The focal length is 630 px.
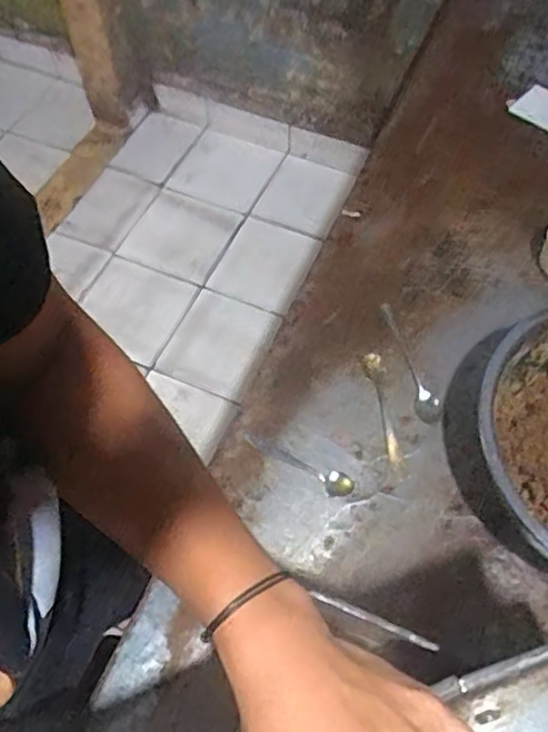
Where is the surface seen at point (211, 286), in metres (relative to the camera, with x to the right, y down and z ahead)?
(-0.185, -0.236, 1.915)

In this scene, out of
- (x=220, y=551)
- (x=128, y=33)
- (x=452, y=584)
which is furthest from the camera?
(x=128, y=33)

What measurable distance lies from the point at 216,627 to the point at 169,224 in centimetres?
191.0

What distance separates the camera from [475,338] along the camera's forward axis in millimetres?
857

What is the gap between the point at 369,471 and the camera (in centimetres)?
76.8

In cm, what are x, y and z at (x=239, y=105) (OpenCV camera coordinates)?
(-11.5, -88.7, 219.7)

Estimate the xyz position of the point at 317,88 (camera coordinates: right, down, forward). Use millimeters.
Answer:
(138, -861, 1999)

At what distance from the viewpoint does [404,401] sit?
32.21 inches

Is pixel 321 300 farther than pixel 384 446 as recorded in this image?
Yes

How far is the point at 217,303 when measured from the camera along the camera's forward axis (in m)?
1.902

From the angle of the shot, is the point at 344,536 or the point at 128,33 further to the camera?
the point at 128,33

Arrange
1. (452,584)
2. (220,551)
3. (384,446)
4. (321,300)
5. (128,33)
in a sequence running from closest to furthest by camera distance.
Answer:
(220,551) < (452,584) < (384,446) < (321,300) < (128,33)

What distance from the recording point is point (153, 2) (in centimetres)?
196.1

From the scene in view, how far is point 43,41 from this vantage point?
8.308 ft

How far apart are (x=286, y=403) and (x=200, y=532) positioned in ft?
1.583

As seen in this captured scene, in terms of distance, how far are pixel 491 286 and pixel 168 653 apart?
0.665m

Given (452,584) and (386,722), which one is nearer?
(386,722)

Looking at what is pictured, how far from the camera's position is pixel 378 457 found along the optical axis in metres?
0.776

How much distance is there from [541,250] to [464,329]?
0.179 metres

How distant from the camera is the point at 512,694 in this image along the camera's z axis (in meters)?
0.380

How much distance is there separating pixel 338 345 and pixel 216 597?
1.889ft

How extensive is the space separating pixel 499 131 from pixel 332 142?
41.24 inches

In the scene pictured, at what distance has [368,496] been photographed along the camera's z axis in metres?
0.747
